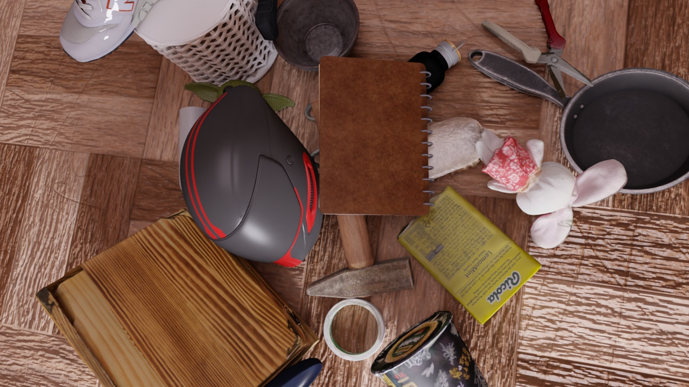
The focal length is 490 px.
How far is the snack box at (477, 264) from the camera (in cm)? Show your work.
Edge pixels: (430, 199), (519, 288)
Actual size ≈ 18.7 cm
Apparent size = √((519 - 430)² + (288 - 199)²) = 126 px
Distance from the camera = focal length · actual size / apparent size = 490 · 18.7 / 126 = 72.7 cm
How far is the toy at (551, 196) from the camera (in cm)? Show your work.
Edge pixels: (482, 132), (570, 229)
Actual size ≈ 18.3 cm
Apparent size = √((570 - 482)² + (229 - 132)²) = 131 px
Distance from the camera = focal length · actual size / apparent size = 490 · 18.3 / 131 = 68.5 cm
